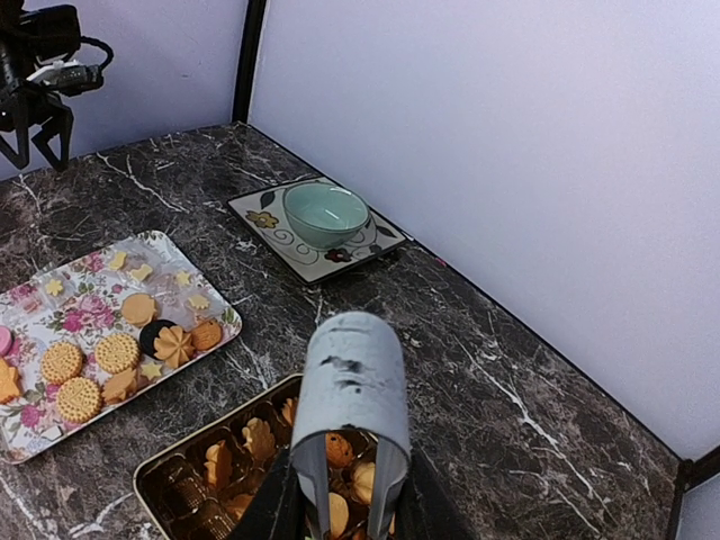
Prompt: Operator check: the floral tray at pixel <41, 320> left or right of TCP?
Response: Left

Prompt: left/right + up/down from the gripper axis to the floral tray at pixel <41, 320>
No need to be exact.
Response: 14 in to the left; 4 in down

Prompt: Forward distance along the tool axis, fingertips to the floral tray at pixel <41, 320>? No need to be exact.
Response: 8 in

